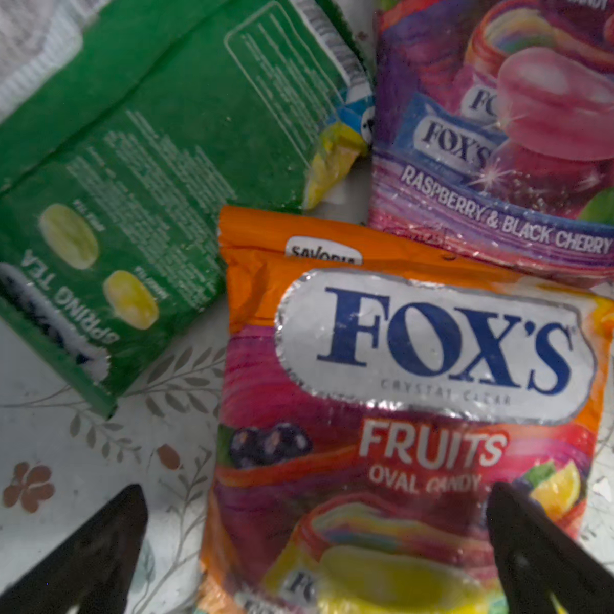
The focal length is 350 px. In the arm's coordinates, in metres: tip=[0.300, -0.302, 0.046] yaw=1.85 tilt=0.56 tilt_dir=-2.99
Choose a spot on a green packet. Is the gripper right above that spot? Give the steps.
Green packet: at (78, 124)
Spot straight below the gripper: (313, 507)
Error right in the image: about -0.067 m
Error up in the image: about 0.099 m
Image right, in the arm's axes = (cos(yaw), sin(yaw)) = (cos(1.85), sin(1.85)) = (-0.276, 0.961)
Image up, in the arm's axes = (-sin(yaw), cos(yaw)) = (-0.961, -0.276)
Move = error right * image right + error up * image up = -0.067 * (-0.276, 0.961) + 0.099 * (-0.961, -0.276) = (-0.077, -0.092) m
Goal = tip + move = (0.300, -0.302) + (-0.077, -0.092) = (0.223, -0.394) m
Length of the move = sqrt((-0.077)^2 + (-0.092)^2) = 0.120 m
Lined up (within 0.02 m)? 0.120 >= 0.02, so no
